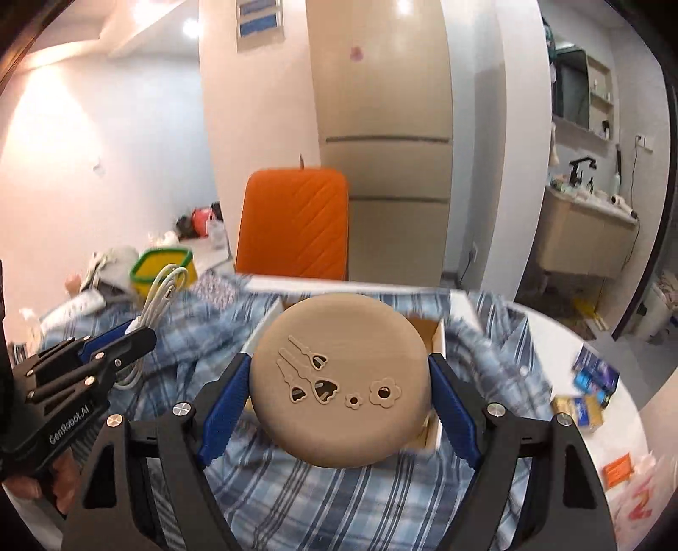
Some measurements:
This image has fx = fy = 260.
Estimate the distance from the camera to the plaid shirt at (339, 499).
19.2 centimetres.
How much distance separates the camera from the spot at pixel (391, 230)?
106.3 centimetres.
How far back from the lens is the spot at pixel (195, 143)?
253.2 centimetres.
